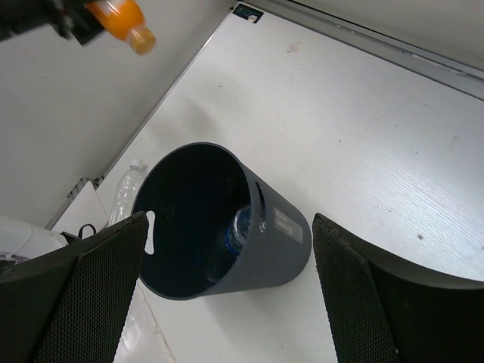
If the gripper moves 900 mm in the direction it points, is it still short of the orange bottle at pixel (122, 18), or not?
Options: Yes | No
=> No
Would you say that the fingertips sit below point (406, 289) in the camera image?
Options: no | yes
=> no
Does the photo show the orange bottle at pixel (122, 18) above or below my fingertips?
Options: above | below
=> above
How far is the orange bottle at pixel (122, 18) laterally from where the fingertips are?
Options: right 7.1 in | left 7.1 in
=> left 7.1 in
